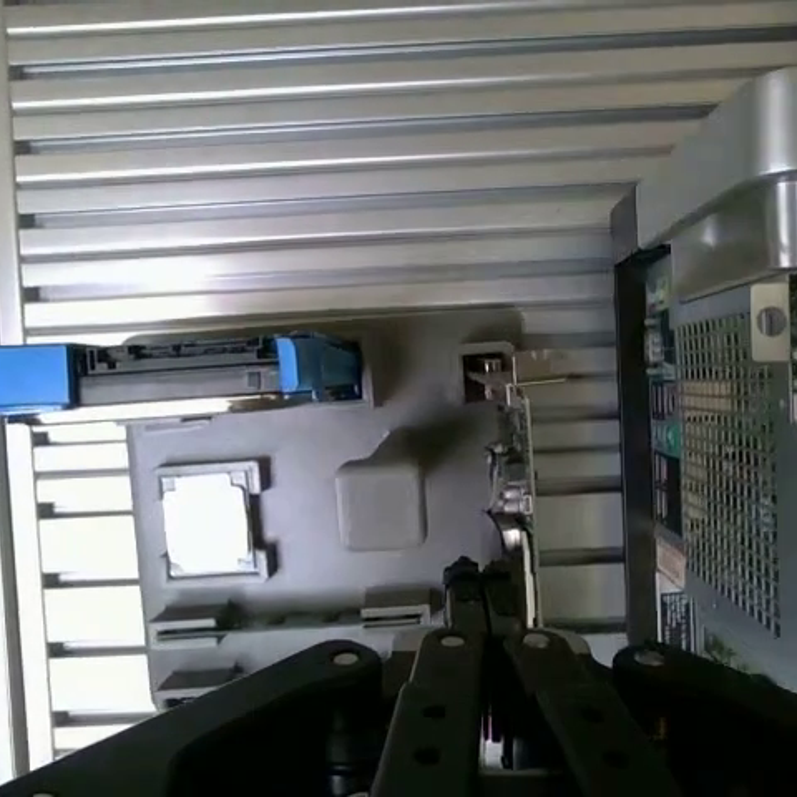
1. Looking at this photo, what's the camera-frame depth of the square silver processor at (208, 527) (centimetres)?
Looks like 33.8 centimetres.
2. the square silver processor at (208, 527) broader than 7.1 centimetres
No
